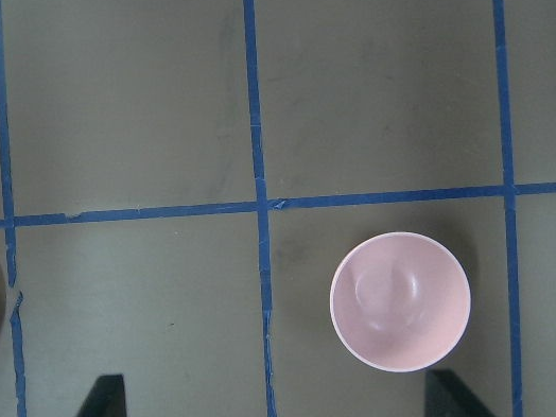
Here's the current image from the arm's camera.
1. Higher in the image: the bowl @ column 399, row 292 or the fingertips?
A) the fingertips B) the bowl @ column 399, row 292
B
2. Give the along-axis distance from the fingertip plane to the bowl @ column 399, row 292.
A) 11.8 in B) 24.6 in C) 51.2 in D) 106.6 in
A
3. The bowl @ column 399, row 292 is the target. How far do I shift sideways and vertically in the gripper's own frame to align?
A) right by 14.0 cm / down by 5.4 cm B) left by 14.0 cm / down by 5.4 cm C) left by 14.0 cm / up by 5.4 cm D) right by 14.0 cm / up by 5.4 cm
A
